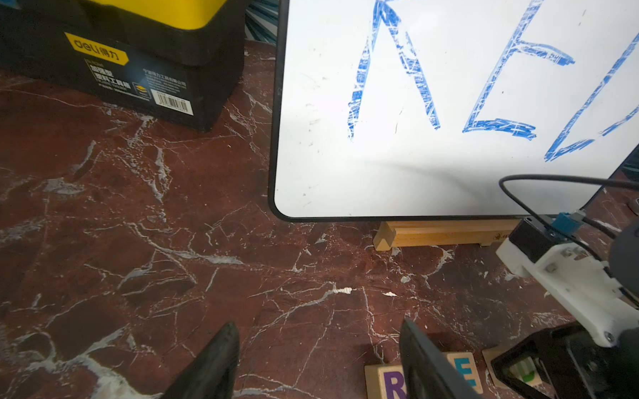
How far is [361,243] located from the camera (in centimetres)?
28.6

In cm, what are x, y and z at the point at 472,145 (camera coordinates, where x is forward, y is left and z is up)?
(22.1, -14.1, 4.7)

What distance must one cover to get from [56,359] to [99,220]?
0.104 metres

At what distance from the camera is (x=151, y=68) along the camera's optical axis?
23.0 centimetres

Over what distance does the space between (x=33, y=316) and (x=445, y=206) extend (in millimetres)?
371

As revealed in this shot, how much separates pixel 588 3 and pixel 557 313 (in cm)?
32.3

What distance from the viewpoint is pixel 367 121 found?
184 millimetres

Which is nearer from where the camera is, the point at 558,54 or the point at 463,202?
the point at 558,54

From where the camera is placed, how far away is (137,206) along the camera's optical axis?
241mm

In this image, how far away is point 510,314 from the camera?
293 mm

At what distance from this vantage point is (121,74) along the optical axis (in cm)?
24.1

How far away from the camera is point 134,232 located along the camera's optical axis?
0.752ft

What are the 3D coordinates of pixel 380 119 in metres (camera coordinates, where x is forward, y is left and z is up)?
(0.186, -0.047, 0.059)

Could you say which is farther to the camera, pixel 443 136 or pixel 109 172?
pixel 109 172

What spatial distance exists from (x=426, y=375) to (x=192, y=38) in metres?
0.247

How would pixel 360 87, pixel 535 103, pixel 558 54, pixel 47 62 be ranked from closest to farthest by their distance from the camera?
pixel 360 87 → pixel 558 54 → pixel 535 103 → pixel 47 62

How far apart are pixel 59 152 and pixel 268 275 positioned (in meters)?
0.248

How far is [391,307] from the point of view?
26.0cm

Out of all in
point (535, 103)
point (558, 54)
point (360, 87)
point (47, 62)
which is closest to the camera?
point (360, 87)

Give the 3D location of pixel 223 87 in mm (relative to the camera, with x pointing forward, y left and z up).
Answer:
(304, 123, 134)

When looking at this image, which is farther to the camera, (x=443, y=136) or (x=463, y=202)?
(x=463, y=202)

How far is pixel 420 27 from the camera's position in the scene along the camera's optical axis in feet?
0.514

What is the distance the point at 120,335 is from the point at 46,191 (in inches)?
5.95
